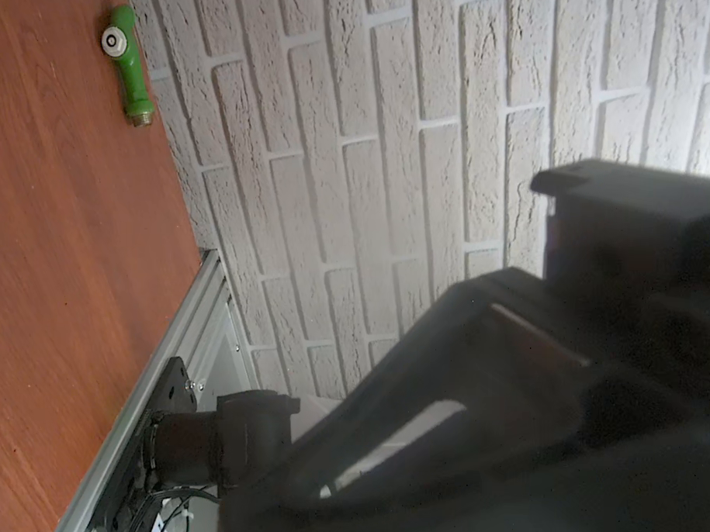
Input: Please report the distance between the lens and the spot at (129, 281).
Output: approximately 45.1 centimeters
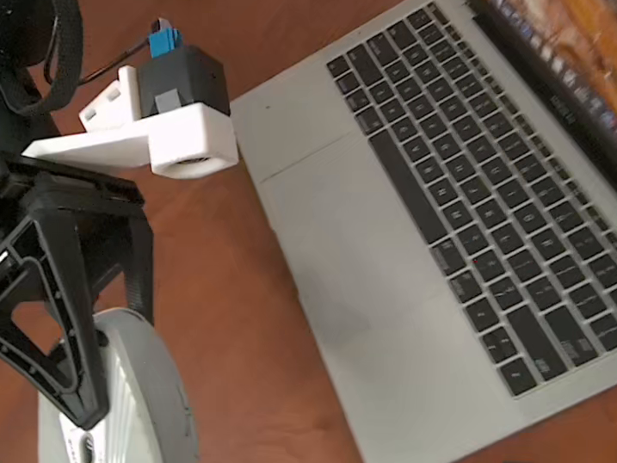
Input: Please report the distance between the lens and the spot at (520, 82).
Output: approximately 41.7 centimeters
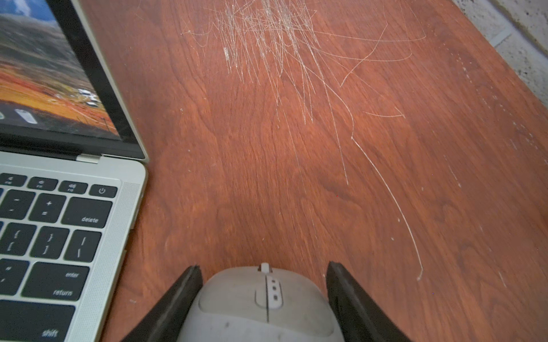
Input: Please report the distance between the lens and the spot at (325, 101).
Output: approximately 19.0 centimeters
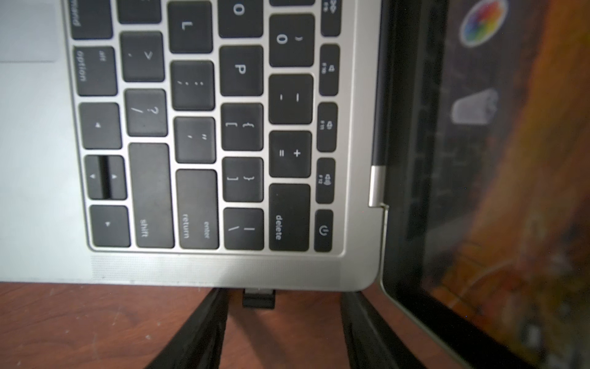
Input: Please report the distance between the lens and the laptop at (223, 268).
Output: approximately 8.2 centimeters
